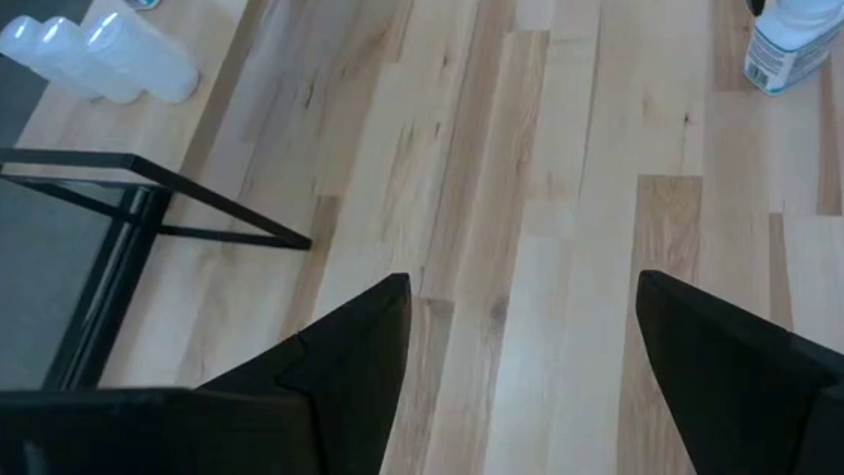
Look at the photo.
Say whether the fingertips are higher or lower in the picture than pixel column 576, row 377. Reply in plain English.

In the picture, the fingertips appear higher than pixel column 576, row 377.

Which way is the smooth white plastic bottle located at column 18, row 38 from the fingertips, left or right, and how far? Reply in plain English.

13.1 inches to the left, approximately.

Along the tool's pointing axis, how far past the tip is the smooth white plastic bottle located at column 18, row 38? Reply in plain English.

About 10.2 inches.

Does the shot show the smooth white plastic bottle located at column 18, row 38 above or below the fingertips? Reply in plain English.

The smooth white plastic bottle located at column 18, row 38 appears above the fingertips in the shot.

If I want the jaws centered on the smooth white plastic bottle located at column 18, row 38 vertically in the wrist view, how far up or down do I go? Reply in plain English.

Jog 2.1 inches up.

